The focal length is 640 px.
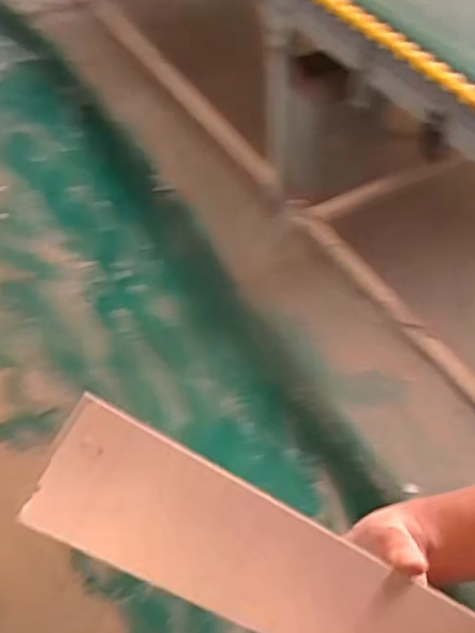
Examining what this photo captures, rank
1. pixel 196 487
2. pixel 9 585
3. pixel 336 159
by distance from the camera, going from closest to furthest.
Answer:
1. pixel 196 487
2. pixel 9 585
3. pixel 336 159

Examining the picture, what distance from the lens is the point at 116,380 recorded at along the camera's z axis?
63.09 inches

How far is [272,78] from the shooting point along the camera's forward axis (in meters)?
1.42

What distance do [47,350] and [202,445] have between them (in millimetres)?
515

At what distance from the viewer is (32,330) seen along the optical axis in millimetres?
1748

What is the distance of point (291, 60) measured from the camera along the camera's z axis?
1413 millimetres

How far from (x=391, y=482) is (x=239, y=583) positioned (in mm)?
1233

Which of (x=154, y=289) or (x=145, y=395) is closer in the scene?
(x=145, y=395)

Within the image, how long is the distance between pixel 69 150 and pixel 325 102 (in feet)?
3.26

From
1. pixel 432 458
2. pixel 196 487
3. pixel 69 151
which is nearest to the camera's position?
pixel 196 487

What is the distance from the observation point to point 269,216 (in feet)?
5.70

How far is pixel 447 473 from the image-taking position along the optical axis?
1.48 meters

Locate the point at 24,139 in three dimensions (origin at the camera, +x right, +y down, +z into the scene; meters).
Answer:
(-0.720, -0.597, 2.196)

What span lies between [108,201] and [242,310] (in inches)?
24.83

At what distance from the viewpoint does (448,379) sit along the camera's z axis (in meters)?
1.64

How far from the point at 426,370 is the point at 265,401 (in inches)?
17.08

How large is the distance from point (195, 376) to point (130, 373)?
16.4cm

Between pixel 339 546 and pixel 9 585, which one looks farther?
pixel 9 585

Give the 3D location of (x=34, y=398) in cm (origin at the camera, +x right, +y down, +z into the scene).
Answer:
(-52.0, 21.3, 166.0)

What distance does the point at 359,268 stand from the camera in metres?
1.62

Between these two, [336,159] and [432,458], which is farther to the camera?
[336,159]

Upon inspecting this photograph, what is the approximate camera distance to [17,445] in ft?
5.00

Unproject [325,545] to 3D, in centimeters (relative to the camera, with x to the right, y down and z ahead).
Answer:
(4.9, 12.8, 35.2)
